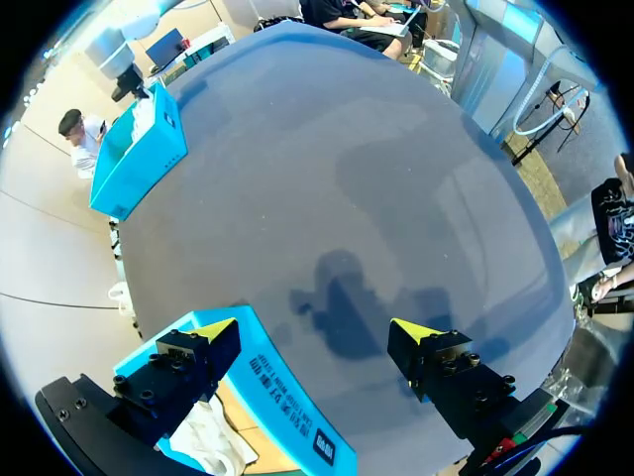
[request] In this picture, how far from the camera is the spot at pixel <206, 314>? No need to be exact.
[reply] 21 centimeters.
[request] Need the farther of the spot at pixel <350, 90> and the spot at pixel <371, 278> from the camera.
[reply] The spot at pixel <350, 90>.
[request] Depth reading at the spot at pixel <163, 114>? No need to be exact.
[reply] 36 centimeters.
[request] How far into the scene is the spot at pixel <351, 336>, counting from the camera? No need to be exact.
[reply] 29 centimeters.
[request] What's the z-distance of the spot at pixel <270, 114> from the camera? No need to be exact.
[reply] 41 centimeters.
